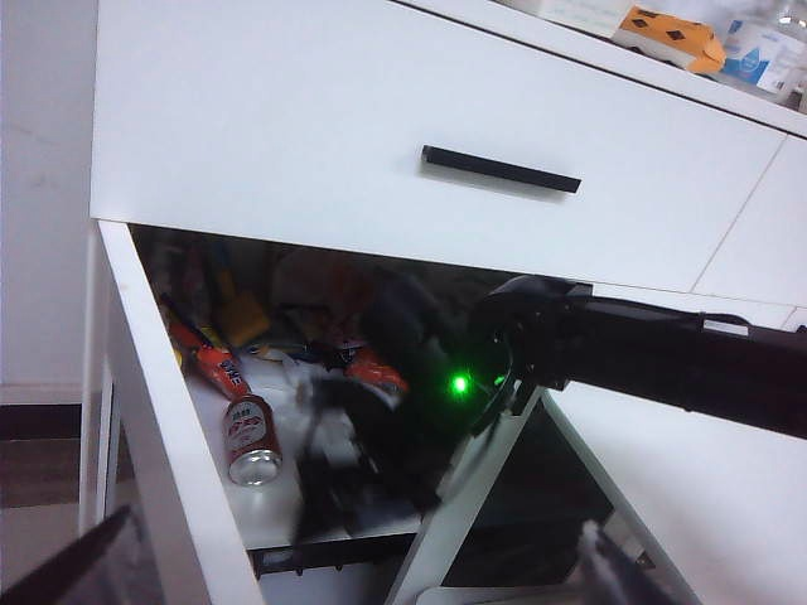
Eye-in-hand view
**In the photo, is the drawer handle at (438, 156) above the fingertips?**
Yes

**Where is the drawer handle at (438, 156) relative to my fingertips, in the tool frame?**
Right by 2.4 centimetres, down by 3.5 centimetres, forward by 37.5 centimetres

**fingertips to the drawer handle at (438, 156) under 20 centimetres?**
No

